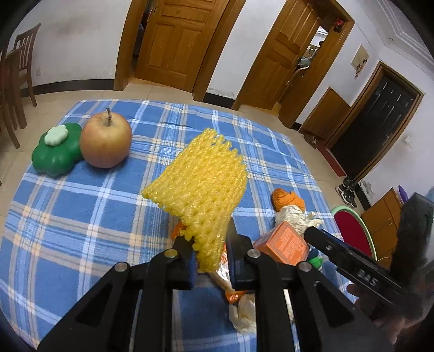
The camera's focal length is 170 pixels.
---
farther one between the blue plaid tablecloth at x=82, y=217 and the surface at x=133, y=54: the surface at x=133, y=54
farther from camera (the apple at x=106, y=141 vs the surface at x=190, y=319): the apple at x=106, y=141
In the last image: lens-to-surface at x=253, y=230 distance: 19.9 cm
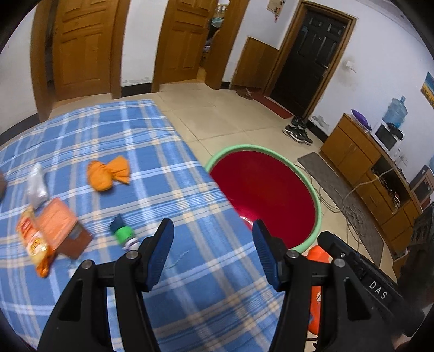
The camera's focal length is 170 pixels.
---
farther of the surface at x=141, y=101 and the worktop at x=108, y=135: the surface at x=141, y=101
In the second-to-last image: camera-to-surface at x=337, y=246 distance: 12.2 cm
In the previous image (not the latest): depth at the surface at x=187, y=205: 8.7 cm
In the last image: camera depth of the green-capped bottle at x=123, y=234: 14.9 cm
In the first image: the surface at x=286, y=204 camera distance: 22.4 cm
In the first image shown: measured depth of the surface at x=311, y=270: 5.9 cm
